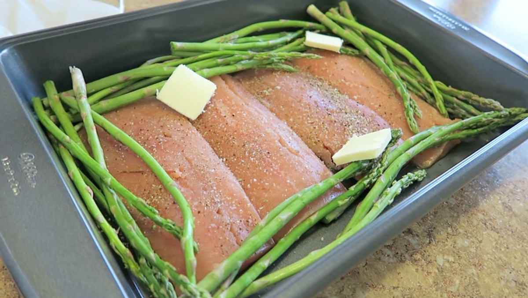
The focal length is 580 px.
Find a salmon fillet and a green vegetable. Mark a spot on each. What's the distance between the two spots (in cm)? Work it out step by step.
Salmon fillet: pixel (190, 178), depth ≈ 39.4 cm
Green vegetable: pixel (372, 58), depth ≈ 51.6 cm
Difference across the image ≈ 17.9 cm
Depth difference = 51.6 − 39.4 = 12.2 cm
Straight-line distance = √(difference across the image² + depth difference²) = √(17.9² + 12.2²) = 21.7 cm
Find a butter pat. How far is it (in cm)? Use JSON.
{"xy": [186, 92], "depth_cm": 43.0}
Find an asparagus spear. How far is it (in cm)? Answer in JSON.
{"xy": [158, 86], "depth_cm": 43.6}
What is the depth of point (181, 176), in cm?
39.4
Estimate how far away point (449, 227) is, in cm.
41.2
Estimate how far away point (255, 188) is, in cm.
40.8
